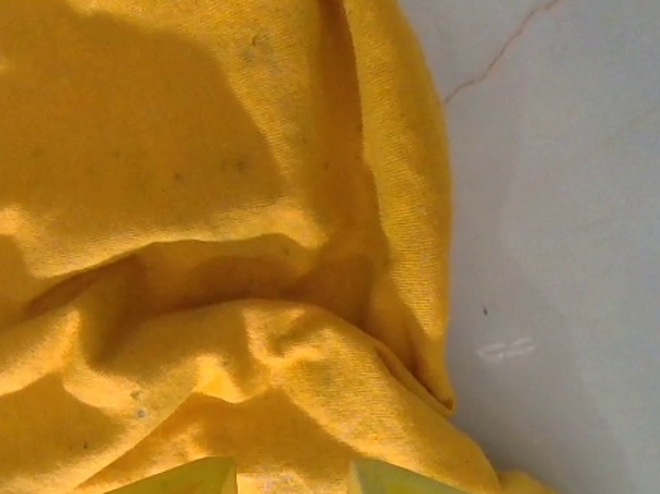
Before approaching the shirt at (x=110, y=141), the arm must first move 4.7 cm left and 3.6 cm up.
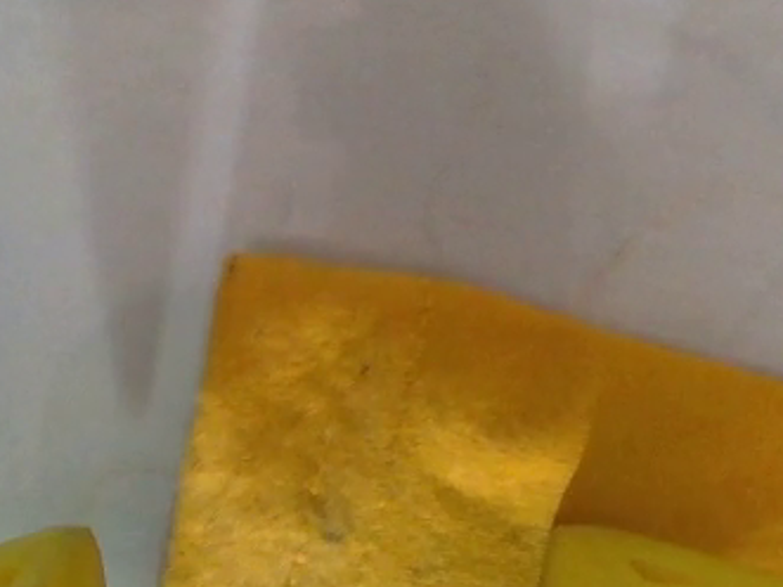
Before approaching the shirt at (x=353, y=467), the arm must first move 0.3 cm right and 1.0 cm up.
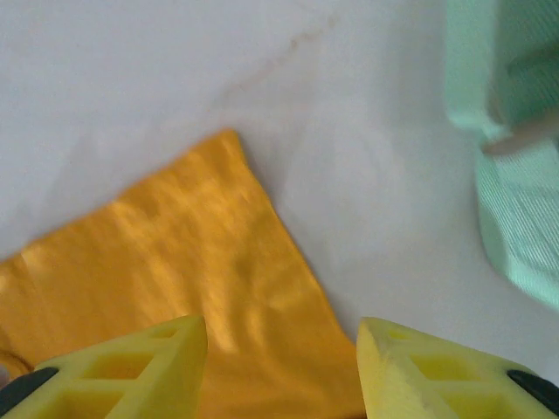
Before approaching the mint-green hard case at (x=515, y=219), the arm must first move 7.8 cm right and 1.8 cm up.
